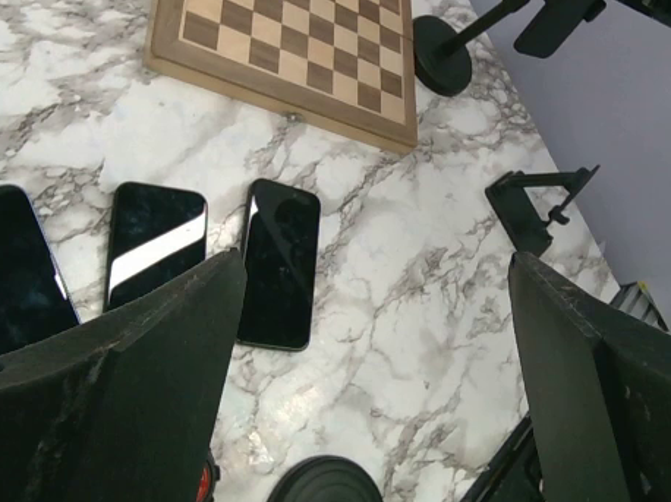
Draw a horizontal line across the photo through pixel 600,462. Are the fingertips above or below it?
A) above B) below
A

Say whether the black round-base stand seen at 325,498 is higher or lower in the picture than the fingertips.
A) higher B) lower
B

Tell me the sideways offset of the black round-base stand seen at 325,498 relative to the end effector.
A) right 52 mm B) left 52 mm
B

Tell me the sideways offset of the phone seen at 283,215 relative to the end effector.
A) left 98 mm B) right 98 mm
A

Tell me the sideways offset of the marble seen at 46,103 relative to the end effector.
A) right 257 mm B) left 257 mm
B

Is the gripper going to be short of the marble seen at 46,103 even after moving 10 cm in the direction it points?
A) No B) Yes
B

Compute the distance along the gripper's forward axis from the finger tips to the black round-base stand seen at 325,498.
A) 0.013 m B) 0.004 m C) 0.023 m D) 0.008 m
C

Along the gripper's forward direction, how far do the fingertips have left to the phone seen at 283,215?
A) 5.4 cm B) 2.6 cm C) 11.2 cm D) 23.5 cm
D

